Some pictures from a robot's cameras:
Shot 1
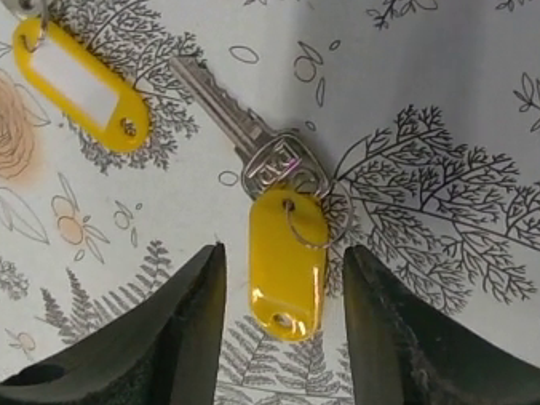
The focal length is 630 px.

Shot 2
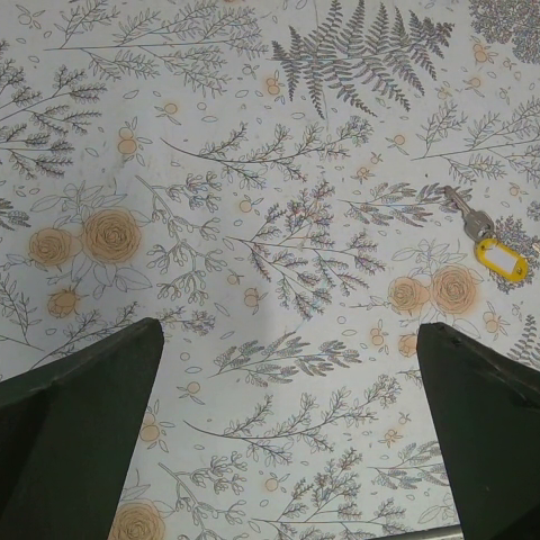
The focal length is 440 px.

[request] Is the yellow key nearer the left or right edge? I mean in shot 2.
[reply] right
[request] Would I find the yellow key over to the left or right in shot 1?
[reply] left
